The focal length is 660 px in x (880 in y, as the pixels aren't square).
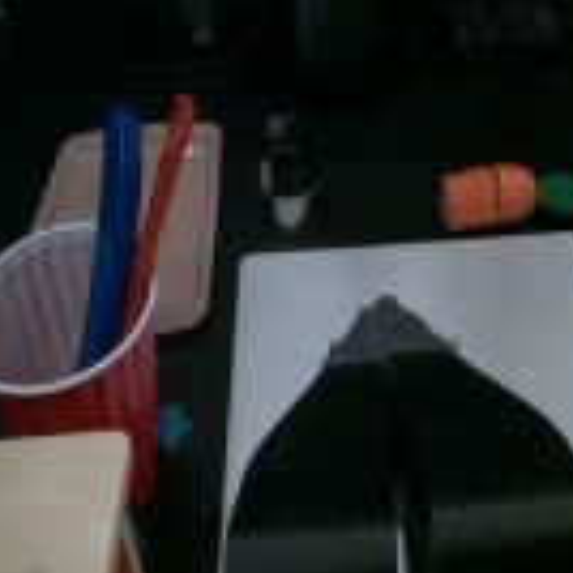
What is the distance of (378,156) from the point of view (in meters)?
0.618

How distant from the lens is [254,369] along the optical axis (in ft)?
1.497

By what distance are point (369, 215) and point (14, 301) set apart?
0.292 meters

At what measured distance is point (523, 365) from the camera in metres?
0.430

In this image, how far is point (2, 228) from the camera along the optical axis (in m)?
0.593

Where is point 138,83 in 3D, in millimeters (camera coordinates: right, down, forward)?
(-158, -166, 731)

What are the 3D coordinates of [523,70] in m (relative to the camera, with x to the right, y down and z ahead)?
(0.262, -0.179, 0.694)

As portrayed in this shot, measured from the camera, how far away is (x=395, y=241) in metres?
0.533

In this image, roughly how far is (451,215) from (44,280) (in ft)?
0.996

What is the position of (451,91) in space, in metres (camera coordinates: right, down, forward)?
(0.175, -0.155, 0.679)

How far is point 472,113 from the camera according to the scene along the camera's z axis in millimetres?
649

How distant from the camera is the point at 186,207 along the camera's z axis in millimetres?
569

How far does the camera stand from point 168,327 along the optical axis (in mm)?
479

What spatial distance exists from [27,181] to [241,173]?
0.654ft

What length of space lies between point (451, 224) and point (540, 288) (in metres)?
0.084

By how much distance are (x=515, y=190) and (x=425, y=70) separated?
8.85 inches

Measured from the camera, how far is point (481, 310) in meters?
0.469
